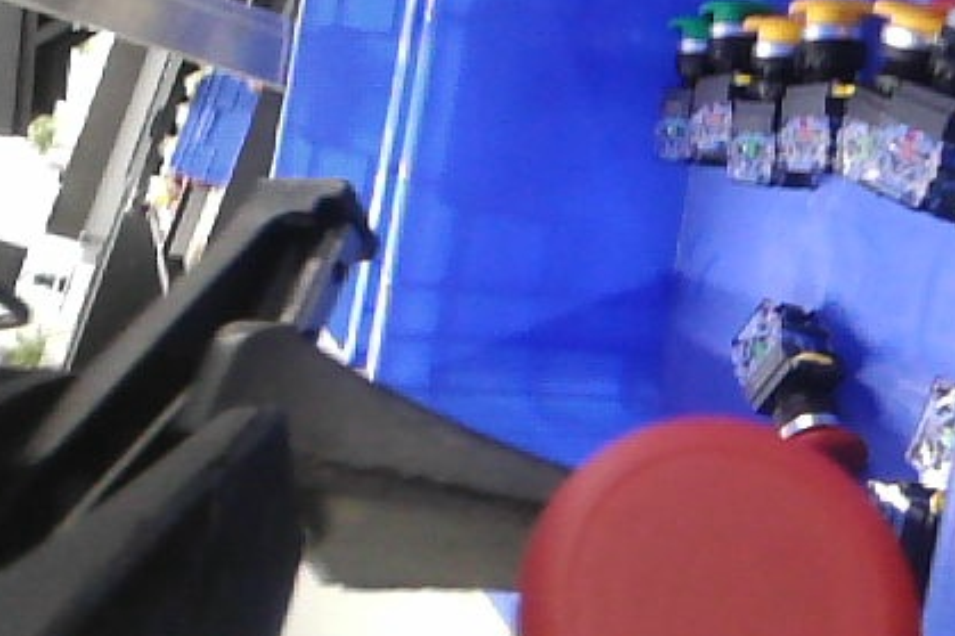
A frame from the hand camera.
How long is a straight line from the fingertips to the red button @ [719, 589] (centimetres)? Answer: 1.5 centimetres
